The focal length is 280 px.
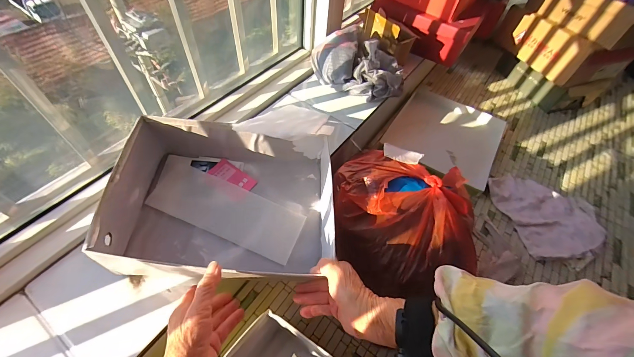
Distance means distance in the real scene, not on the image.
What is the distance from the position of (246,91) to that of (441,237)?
51.7 cm

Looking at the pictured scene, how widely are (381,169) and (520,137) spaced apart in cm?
67.9

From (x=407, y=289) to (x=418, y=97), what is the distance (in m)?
0.714

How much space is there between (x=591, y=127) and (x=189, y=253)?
1.292 meters

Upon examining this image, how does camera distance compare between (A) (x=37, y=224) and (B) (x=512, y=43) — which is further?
(B) (x=512, y=43)

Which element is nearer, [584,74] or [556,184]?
[556,184]

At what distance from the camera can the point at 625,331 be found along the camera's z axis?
170 mm

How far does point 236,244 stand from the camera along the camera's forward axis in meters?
0.458

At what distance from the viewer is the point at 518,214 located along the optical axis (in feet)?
2.248

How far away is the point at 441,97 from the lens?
3.119 ft

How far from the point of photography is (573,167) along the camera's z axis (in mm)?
822

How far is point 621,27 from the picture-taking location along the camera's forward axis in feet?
2.459

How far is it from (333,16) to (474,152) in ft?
1.757

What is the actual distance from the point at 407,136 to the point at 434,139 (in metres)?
0.086

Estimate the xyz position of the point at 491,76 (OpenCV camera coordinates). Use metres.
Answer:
(0.685, -0.401, 1.095)

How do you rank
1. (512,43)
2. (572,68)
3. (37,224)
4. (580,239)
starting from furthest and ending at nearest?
(512,43)
(572,68)
(580,239)
(37,224)

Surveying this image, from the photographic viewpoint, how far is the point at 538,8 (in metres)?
0.915

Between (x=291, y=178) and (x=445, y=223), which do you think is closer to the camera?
(x=445, y=223)

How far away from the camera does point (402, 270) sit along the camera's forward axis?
411 millimetres

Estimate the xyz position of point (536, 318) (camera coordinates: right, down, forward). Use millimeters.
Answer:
(169, 108, 215)

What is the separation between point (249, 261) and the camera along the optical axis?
1.474ft

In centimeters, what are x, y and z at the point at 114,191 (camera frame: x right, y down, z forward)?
(-28.0, 1.8, 38.5)

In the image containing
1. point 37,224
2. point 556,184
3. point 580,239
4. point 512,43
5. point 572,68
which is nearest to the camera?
point 37,224
